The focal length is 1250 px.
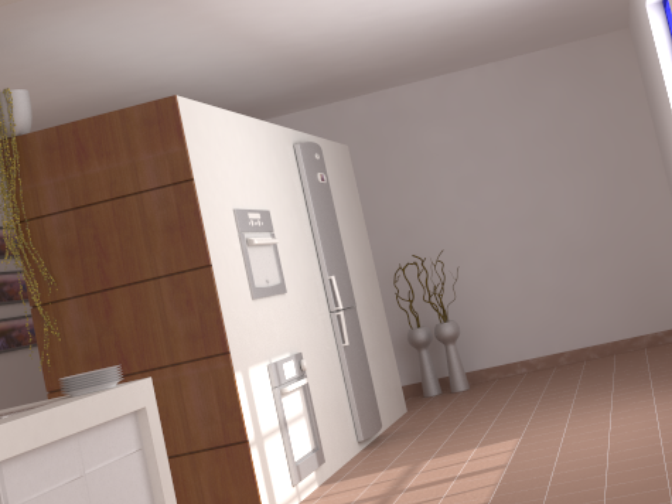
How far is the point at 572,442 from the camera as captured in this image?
6.15m

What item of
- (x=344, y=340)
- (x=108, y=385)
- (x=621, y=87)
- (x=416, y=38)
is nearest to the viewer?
(x=108, y=385)

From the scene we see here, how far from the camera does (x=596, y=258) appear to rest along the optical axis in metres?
9.97

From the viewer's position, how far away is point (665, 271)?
32.3 ft

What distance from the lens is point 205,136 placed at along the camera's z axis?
6067 mm

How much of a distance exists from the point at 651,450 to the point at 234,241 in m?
2.18

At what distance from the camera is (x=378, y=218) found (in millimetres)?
10357

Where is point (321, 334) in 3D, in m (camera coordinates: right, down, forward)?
(-0.08, 0.48, 7.39)

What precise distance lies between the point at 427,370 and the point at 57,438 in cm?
615

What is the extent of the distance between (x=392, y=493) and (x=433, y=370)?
13.5ft

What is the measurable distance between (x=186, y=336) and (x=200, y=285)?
0.24 meters

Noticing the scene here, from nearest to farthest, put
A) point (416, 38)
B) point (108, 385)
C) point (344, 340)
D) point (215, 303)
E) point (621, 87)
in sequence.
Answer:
point (108, 385), point (215, 303), point (344, 340), point (416, 38), point (621, 87)

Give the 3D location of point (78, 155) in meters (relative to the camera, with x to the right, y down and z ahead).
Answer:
(-1.20, -0.45, 5.87)

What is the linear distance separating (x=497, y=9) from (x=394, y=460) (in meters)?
2.96

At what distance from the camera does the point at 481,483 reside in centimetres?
561

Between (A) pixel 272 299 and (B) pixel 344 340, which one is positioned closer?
(A) pixel 272 299

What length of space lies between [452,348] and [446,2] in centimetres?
333

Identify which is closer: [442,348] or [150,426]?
[150,426]

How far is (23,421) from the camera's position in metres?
3.87

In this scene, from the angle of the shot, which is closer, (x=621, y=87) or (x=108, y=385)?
(x=108, y=385)

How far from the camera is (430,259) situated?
10268 mm

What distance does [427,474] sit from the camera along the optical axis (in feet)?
20.3

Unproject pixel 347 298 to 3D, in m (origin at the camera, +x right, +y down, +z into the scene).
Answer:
(0.07, 0.28, 7.92)
